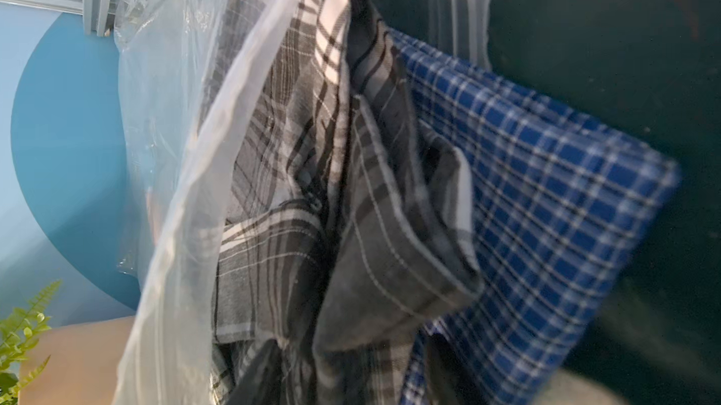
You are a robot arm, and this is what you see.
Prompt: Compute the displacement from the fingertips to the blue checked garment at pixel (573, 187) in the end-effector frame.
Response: Right 4.7 cm, up 5.5 cm and back 0.2 cm.

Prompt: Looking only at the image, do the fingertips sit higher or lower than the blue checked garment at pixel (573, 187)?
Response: Lower.

